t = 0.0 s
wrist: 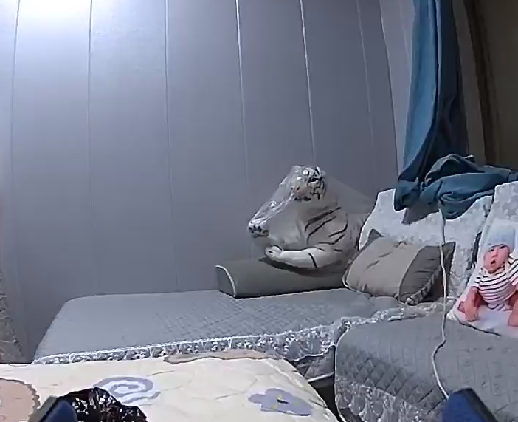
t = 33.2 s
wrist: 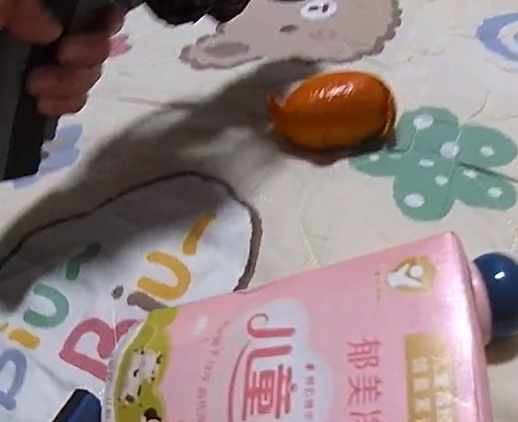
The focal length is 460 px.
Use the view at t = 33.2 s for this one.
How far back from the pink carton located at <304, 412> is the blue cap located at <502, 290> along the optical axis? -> It's 6 cm deeper.
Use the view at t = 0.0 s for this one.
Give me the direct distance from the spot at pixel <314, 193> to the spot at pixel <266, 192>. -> Looks like 33 cm.
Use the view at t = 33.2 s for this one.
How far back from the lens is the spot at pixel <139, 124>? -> 32 cm.
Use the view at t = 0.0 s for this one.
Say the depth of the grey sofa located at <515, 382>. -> Estimated at 80 cm.
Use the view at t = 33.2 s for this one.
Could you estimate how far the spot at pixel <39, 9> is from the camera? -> That's 17 cm.
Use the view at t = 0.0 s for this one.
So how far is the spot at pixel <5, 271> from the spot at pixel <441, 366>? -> roughly 197 cm
